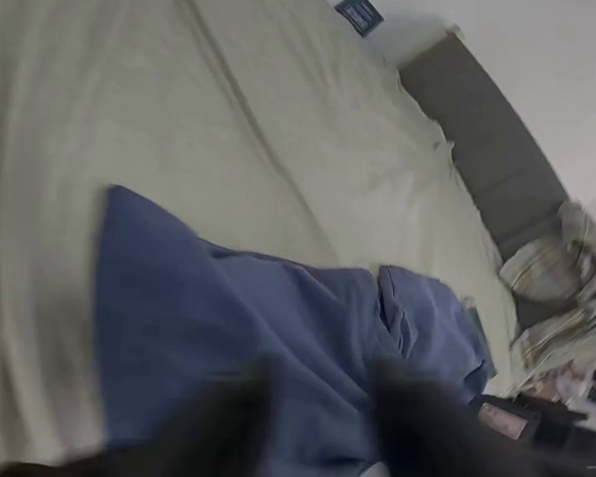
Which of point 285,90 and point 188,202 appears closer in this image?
point 188,202

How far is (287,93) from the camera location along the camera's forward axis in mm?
385

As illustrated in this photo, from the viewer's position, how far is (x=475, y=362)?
356 millimetres

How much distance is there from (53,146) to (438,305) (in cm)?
37.3

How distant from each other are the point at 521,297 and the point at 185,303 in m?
0.879

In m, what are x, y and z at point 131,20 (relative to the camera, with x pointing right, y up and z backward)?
(-0.133, 0.165, -0.220)

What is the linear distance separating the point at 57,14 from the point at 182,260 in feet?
0.598

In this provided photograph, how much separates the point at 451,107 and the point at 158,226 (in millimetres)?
1127

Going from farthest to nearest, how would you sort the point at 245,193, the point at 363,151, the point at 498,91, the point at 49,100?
the point at 498,91, the point at 363,151, the point at 245,193, the point at 49,100

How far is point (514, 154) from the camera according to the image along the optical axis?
0.874 meters

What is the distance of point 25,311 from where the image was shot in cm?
11.4

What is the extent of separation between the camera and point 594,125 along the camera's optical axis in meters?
1.945

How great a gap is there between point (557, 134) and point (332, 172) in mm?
2495

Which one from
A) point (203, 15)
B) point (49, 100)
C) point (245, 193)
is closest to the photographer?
point (49, 100)

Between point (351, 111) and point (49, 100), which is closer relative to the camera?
point (49, 100)

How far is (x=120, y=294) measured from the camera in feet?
0.494

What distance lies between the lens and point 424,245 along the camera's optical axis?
52.6 centimetres

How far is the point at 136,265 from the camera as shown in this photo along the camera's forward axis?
0.525 feet

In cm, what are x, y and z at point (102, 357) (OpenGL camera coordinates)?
(-8.5, -5.3, -13.5)

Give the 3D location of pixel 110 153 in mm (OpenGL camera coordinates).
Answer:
(-105, 45, -175)

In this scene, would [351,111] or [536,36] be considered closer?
[351,111]

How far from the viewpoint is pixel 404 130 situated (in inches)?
29.92

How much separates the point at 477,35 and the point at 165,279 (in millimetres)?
1597
